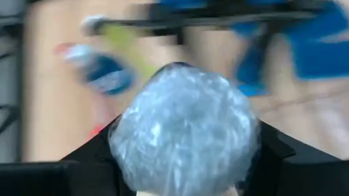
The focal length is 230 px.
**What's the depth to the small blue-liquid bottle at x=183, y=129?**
0.067 m

